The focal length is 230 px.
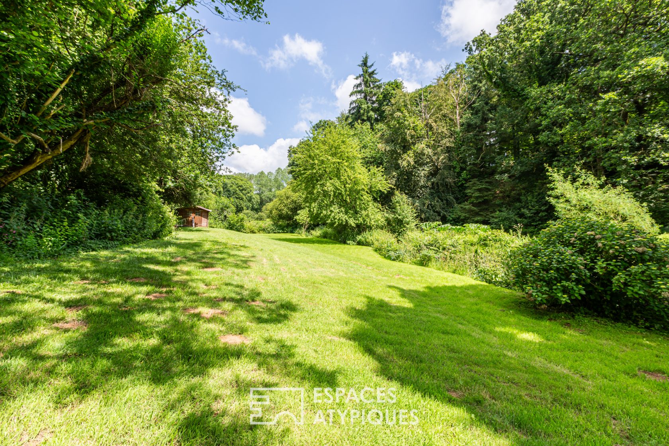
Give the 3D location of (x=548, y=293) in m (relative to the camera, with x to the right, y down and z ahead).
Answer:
(4.83, 1.59, 5.22)

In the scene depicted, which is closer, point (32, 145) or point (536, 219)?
point (32, 145)

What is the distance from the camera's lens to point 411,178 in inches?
921

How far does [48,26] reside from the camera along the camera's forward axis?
4.12 m

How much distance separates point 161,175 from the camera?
9.80m

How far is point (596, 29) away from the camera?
43.0 feet

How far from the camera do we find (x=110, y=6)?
14.3ft

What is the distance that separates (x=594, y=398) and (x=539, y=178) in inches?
801

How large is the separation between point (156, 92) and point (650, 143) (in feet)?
70.9

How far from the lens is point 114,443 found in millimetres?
1404

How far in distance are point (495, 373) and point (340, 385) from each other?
202 centimetres

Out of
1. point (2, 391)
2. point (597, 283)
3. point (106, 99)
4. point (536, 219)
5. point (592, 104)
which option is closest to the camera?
point (2, 391)

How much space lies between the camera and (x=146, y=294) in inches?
146

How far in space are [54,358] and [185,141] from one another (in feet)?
30.0

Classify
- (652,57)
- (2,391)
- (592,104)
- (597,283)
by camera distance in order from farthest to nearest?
(592,104), (652,57), (597,283), (2,391)

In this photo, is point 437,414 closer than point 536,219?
Yes

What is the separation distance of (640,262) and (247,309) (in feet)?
25.6

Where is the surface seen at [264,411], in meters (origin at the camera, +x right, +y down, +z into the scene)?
(-0.56, 1.51, 1.85)

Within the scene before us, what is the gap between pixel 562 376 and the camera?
9.66 ft

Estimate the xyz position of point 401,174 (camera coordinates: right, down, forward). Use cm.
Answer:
(688, -500, 2366)

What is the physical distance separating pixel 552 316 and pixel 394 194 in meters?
18.6

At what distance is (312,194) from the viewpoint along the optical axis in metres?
19.3
